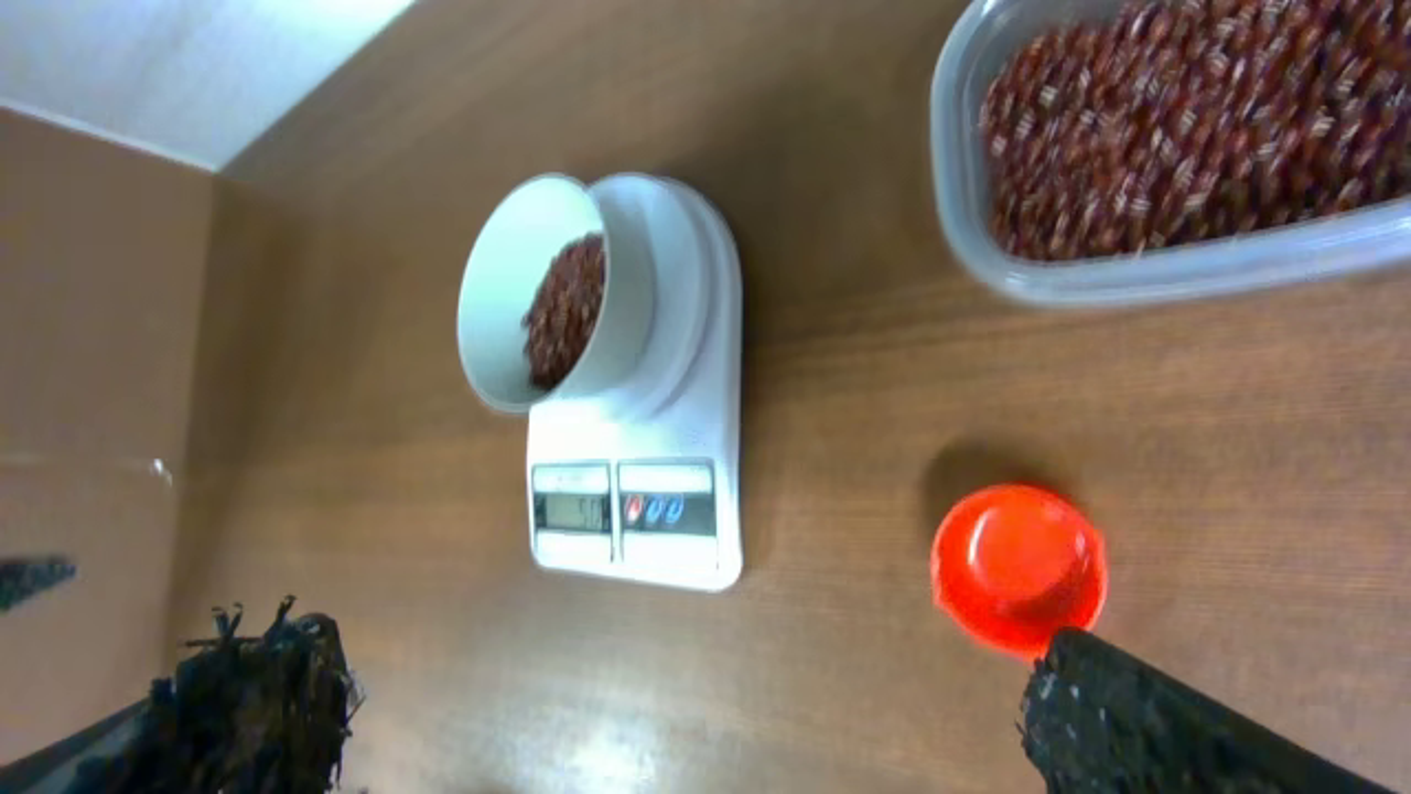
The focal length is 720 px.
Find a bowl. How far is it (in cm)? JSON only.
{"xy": [545, 217], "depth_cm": 39.3}
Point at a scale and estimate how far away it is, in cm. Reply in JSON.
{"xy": [633, 448], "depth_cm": 39.1}
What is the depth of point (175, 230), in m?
0.950
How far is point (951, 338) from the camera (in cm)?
31.1
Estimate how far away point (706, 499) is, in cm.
35.9
